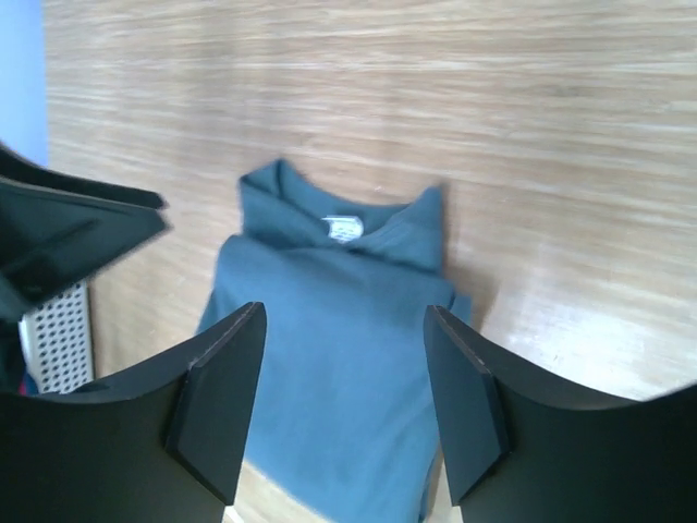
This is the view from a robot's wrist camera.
(1) Farther one, the spot at pixel [357, 259] or the spot at pixel [37, 268]? Answer in JSON.
Solution: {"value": "spot at pixel [357, 259]"}
(2) Farther one, the spot at pixel [652, 289] or the shirt seen at [327, 371]? Answer in JSON.
Solution: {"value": "shirt seen at [327, 371]"}
(3) Farther one, the spot at pixel [195, 98] or the spot at pixel [312, 458]? Answer in JSON.
Solution: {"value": "spot at pixel [195, 98]"}
(4) What is the direct line distance between the spot at pixel [357, 259] and the shirt seen at [327, 371]? I need it in cm. Answer in JSON.
Solution: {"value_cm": 7.8}
(5) Tell me how far into the scene the spot at pixel [408, 259] sits, measured from the camera. I need it in cm. Answer in JSON.
Solution: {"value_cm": 26.5}
(6) depth from camera for the spot at pixel [463, 291]
I need it in cm. Answer in JSON.
Solution: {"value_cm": 26.8}
(7) Between the spot at pixel [37, 268] and the spot at pixel [652, 289], how far is it? I need it in cm. Answer in JSON.
Solution: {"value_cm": 30.7}
